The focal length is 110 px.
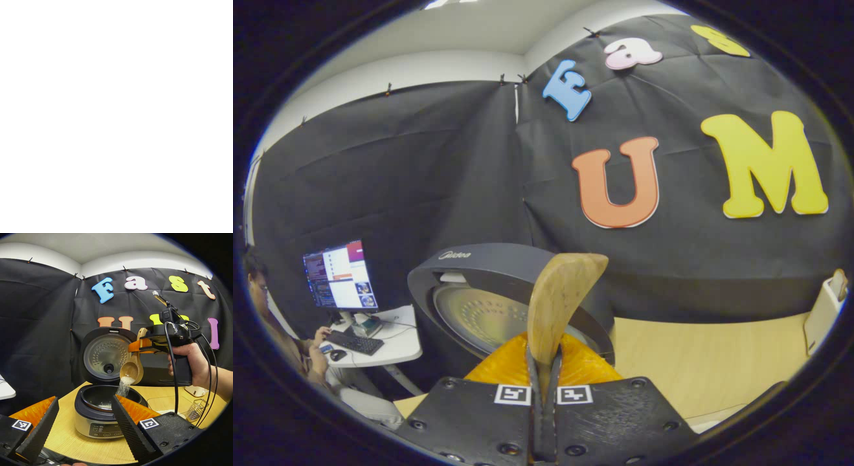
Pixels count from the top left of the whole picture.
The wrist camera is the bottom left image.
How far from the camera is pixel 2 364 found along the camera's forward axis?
18.80 inches

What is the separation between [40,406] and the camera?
0.087 m

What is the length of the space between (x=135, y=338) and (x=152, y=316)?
56.7 cm

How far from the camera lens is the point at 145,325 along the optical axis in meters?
0.842

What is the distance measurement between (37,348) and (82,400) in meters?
0.745

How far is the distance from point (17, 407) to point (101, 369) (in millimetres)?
900

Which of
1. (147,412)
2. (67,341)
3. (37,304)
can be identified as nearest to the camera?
(147,412)

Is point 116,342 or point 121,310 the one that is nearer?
point 116,342

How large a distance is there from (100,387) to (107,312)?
80.3cm

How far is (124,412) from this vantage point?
0.327ft

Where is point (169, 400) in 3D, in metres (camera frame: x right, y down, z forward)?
(0.359, 0.334, 0.553)

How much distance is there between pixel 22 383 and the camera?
606 millimetres

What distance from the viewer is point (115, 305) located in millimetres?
952

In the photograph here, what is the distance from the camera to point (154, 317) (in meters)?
0.812

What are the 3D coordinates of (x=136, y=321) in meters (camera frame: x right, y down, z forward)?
(0.178, -0.259, 0.873)

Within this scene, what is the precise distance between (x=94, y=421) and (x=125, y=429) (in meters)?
0.161

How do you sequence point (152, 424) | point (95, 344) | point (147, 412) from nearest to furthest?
point (152, 424)
point (147, 412)
point (95, 344)

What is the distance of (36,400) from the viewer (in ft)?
2.197

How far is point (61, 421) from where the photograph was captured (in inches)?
11.47

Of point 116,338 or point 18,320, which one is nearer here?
point 116,338

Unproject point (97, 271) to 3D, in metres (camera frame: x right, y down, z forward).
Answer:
(-0.152, -1.212, 1.113)

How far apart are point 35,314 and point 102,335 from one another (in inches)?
29.87

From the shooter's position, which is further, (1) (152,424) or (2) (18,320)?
(2) (18,320)
